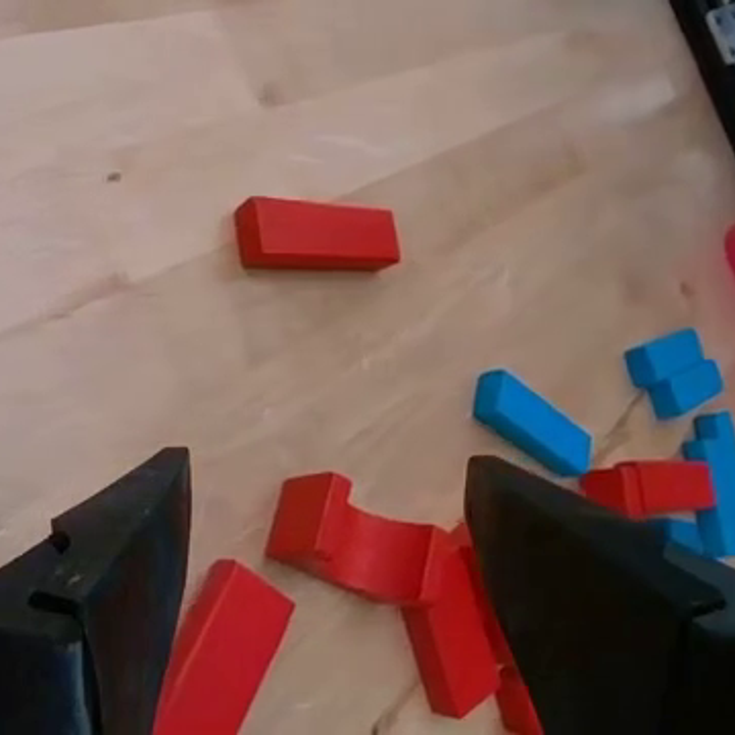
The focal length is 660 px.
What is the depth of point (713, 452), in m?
0.435
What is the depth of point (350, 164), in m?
0.312
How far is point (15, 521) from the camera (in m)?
0.197
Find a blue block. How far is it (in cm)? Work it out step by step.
Position in the image: (509, 407)
Endpoints: (516, 446), (548, 403)
Size in pixels = √((548 - 516)² + (446 - 403)²) = 54 px
Actual size ≈ 2.8 cm
Distance from the camera = focal length × actual size / size in pixels = 660 × 2.8 / 54 = 34.2 cm
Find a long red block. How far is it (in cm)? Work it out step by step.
Position in the image: (374, 554)
Endpoints: (279, 505), (439, 572)
Size in pixels = √((439 - 279)² + (572 - 505)²) = 173 px
Actual size ≈ 6.6 cm
Distance from the camera = focal length × actual size / size in pixels = 660 × 6.6 / 173 = 25.2 cm
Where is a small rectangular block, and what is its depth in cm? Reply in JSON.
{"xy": [691, 386], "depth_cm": 43.2}
